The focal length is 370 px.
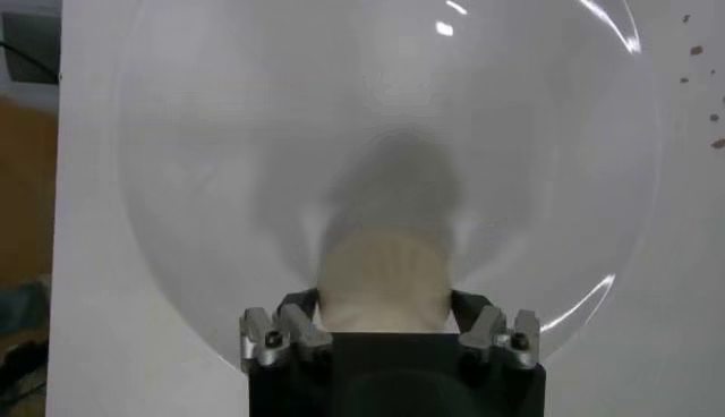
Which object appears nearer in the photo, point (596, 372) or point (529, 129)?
point (529, 129)

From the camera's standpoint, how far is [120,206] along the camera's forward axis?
236 mm

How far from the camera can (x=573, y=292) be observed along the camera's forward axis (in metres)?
0.245

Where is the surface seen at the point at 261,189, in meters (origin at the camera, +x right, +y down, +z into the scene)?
(-0.066, -0.013, 0.233)

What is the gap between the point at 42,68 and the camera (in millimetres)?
726

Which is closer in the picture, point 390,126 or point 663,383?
point 390,126

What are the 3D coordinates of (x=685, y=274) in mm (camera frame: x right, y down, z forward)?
(224, 45, 258)

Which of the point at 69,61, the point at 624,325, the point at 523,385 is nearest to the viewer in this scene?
the point at 523,385

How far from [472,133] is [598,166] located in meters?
0.085

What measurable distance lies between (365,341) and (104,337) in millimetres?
190

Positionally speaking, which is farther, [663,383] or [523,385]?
[663,383]

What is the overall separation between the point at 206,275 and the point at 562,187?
0.236m

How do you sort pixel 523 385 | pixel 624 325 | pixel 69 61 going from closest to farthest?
pixel 523 385, pixel 69 61, pixel 624 325

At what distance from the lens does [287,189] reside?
0.770 ft

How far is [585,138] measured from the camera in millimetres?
238

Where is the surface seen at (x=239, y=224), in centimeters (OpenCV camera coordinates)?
(-8.0, 0.9, 23.4)

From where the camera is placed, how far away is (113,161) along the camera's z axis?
233 millimetres

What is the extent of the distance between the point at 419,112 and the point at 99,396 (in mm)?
280

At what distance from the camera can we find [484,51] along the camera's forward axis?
23.3cm

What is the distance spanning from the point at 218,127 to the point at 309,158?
0.192 ft

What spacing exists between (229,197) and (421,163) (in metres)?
0.124

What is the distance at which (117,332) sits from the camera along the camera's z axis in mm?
240

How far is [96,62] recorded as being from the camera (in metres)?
0.229
